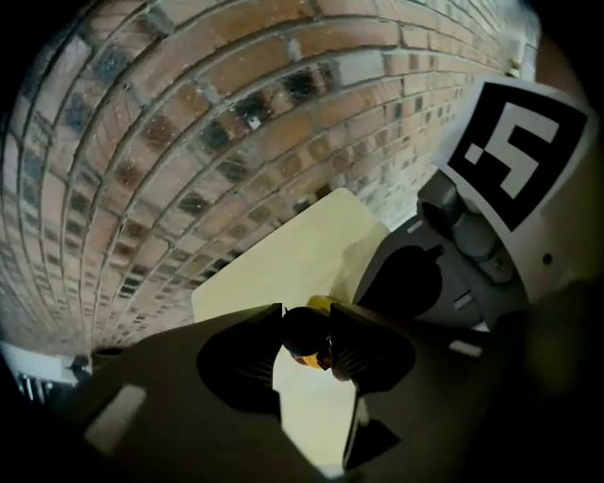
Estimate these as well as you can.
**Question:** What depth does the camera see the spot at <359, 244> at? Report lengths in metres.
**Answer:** 0.295 meters

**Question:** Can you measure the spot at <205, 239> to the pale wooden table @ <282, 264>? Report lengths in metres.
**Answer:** 0.190 meters

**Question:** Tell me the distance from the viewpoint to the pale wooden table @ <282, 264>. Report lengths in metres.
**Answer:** 0.335 meters

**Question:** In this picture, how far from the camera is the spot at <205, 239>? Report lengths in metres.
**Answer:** 0.286 meters

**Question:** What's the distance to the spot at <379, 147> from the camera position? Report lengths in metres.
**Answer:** 0.318 meters

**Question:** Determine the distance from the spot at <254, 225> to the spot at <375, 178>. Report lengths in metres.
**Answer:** 0.400 meters

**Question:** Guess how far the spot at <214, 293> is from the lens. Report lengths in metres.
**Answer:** 0.367 meters

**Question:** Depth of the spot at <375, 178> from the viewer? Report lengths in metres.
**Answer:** 0.420 meters

